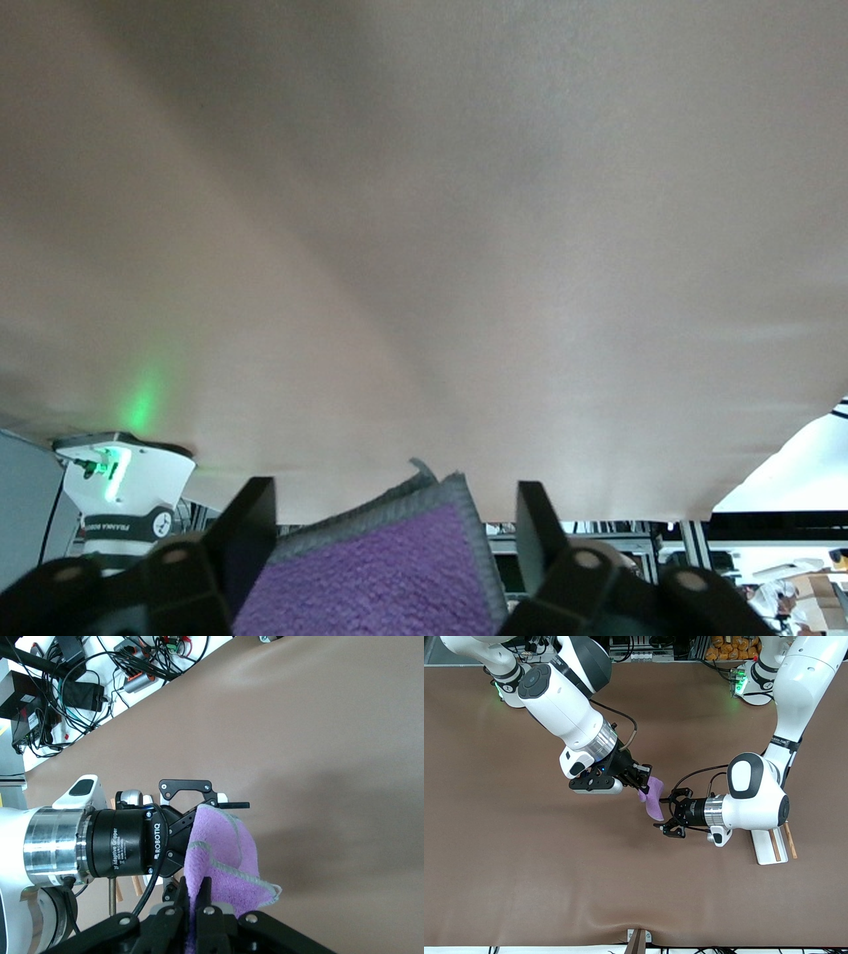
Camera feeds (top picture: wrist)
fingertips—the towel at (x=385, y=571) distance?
About 2.6 cm.
